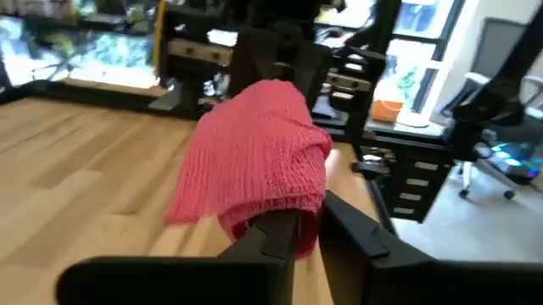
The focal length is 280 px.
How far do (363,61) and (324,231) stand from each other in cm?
20.6

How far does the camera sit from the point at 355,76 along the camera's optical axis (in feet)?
0.83

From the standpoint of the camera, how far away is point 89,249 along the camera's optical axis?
28.8 cm

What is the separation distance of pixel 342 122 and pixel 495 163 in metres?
2.32

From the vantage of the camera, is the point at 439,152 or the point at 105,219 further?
the point at 439,152

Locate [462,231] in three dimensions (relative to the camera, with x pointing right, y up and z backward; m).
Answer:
(1.100, -0.445, -1.581)

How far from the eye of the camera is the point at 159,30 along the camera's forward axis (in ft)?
0.66

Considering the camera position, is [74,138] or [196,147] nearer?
[196,147]

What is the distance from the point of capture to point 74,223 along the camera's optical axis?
315 millimetres

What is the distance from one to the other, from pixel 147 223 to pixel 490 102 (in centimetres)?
65.0

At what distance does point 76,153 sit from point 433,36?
329.7cm

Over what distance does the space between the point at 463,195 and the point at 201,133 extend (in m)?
2.30

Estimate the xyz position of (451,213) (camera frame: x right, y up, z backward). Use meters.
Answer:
(1.123, -0.370, -1.718)

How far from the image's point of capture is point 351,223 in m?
0.07

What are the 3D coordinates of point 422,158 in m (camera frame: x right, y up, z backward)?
(0.332, -0.008, -0.611)

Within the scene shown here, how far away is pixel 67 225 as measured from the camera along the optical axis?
1.019ft

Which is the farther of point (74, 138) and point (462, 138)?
point (462, 138)

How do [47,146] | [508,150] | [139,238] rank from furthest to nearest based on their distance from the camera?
[508,150] → [47,146] → [139,238]

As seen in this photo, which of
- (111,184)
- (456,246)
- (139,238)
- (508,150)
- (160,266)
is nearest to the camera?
(160,266)

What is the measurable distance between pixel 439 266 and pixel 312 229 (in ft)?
0.19

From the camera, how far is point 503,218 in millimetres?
1759

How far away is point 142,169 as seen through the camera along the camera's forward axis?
1.386 ft

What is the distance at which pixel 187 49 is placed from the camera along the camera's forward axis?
0.686 ft
